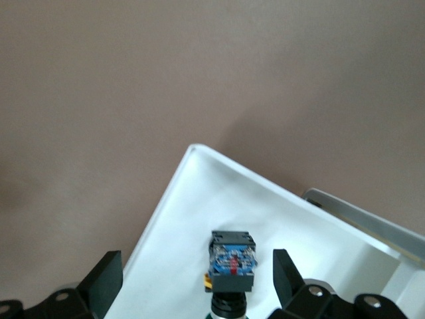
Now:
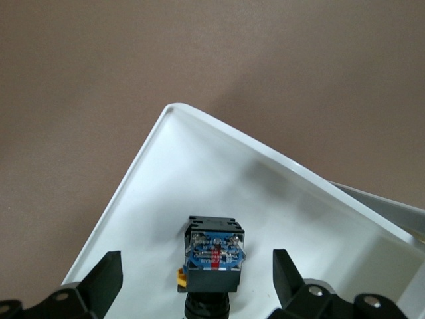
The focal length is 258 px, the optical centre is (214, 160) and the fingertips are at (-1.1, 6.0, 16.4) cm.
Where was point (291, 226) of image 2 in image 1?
[295, 238]
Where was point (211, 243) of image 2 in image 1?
[229, 254]
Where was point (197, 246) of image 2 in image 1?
[219, 256]
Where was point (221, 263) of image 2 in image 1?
[238, 269]
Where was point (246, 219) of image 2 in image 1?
[257, 232]
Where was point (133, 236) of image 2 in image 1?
[167, 249]
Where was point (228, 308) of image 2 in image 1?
[245, 304]
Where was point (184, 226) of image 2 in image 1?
[208, 240]
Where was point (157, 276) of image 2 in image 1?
[188, 279]
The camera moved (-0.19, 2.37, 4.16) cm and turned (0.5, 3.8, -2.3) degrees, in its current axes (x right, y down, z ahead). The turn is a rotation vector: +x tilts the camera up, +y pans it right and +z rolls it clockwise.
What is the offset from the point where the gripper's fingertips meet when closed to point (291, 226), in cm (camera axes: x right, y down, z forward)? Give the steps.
In image 1: (295, 238)
Lens distortion: small, but the parallax is too slight for a reliable depth
Depth by eye ≈ 19.0 cm
Right of the camera = (x − centre x) × depth ÷ focal length = (291 − 214) × 19.0 ÷ 258 = 5.7 cm
Down from the camera = (y − centre y) × depth ÷ focal length = (226 − 160) × 19.0 ÷ 258 = 4.9 cm
Offset = (right, down, depth) − fingertips = (5.7, 4.9, 19.0) − (-1.1, 6.0, 16.4) = (6.8, -1.1, 2.6) cm
Is that point where the fingertips would close? no
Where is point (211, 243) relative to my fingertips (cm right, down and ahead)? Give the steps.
In image 1: (229, 254)
Lens distortion: small
With the camera's turn undone = (229, 254) rotated by (-0.5, -3.8, 2.3) degrees = (208, 257)
Disparity in y = 257 − 243 = 14 px
Pixels from centre = 257 − 160 = 97 px
Depth = (focal length × move down − pixels from centre × move ahead) ÷ disparity = (258 × 2.37 − 97 × 4.16) ÷ 14 = (611.46 − 403.52) ÷ 14 = 207.94 ÷ 14 = 14.9 cm
Right of the camera = (x − centre x) × depth ÷ focal length = (211 − 214) × 14.9 ÷ 258 = -0.2 cm
Down from the camera = (y − centre y) × depth ÷ focal length = (243 − 160) × 14.9 ÷ 258 = 4.8 cm
Offset = (right, down, depth) − fingertips = (-0.2, 4.8, 14.9) − (-1.1, 6.0, 16.4) = (0.9, -1.2, -1.5) cm
Is that point where the fingertips would close? maybe
